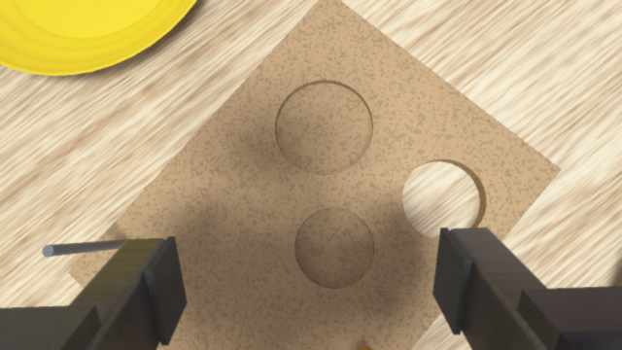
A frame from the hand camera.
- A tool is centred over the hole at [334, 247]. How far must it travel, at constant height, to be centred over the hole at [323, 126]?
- About 0.062m.
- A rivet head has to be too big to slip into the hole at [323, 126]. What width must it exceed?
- About 0.052m.
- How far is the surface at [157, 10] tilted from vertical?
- About 66°.
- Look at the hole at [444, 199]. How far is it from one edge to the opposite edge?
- About 0.041m.
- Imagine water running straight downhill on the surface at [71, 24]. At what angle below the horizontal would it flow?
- About 0°.
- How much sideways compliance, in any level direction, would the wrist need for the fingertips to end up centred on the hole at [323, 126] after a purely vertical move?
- About 0.063m.
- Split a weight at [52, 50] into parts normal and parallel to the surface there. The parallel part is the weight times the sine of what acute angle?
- About 26°.
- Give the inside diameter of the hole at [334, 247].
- About 0.040m.
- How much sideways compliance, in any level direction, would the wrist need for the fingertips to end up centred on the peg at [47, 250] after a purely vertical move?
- About 0.100m.
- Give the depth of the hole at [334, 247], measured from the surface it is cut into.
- About 0.005m.
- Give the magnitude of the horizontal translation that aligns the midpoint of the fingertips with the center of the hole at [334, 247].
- About 0.007m.
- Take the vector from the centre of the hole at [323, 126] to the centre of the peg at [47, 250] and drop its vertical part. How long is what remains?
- About 0.118m.
